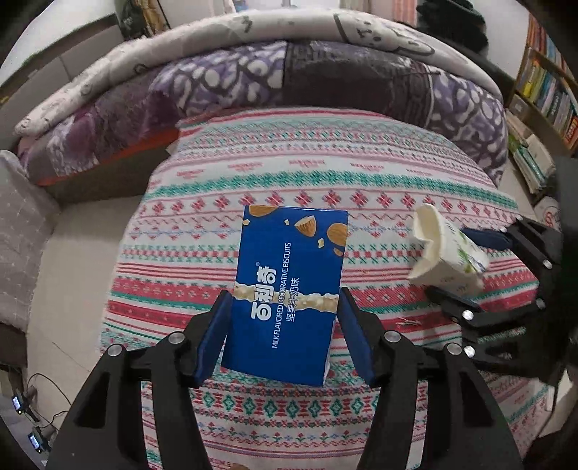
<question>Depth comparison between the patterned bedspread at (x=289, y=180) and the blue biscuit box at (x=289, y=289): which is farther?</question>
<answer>the patterned bedspread</answer>
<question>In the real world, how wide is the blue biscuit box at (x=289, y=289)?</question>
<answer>5.2 centimeters</answer>
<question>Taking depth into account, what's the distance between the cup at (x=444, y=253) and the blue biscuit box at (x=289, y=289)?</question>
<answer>13.2 centimeters</answer>
